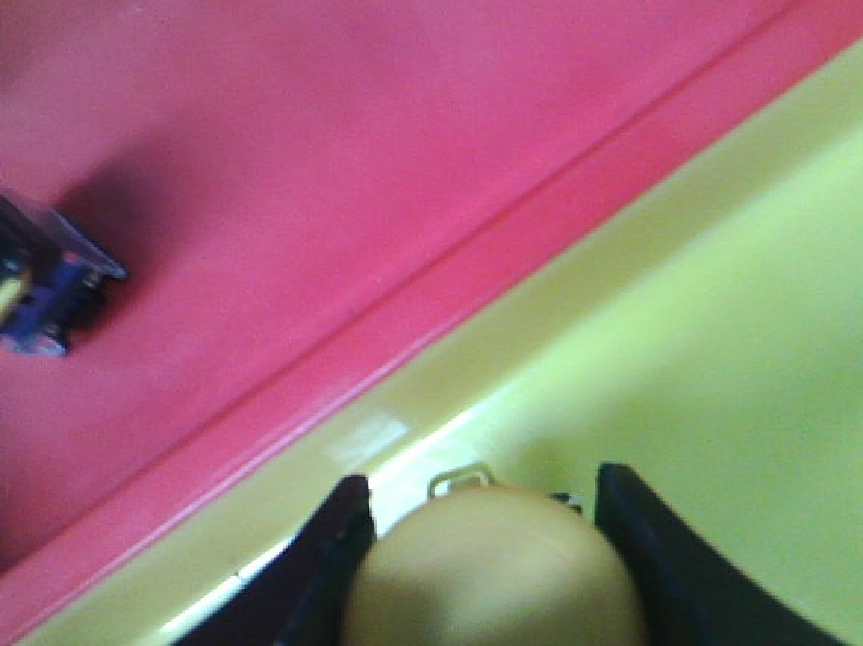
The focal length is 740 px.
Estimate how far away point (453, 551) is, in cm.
9.4
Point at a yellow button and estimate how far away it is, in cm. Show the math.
Position in the image: (494, 592)
Edge pixels: (353, 584), (633, 584)
Size in pixels = 633 - 353 = 280 px
Physical size ≈ 3.5 cm
Depth = focal length * physical size / size in pixels = 740 * 3.5 / 280 = 9.2 cm
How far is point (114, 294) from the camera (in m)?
0.201
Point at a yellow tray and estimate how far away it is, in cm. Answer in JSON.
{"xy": [788, 359], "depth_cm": 17.2}
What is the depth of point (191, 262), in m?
0.200
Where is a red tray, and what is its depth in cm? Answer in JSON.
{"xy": [302, 176], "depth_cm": 20.1}
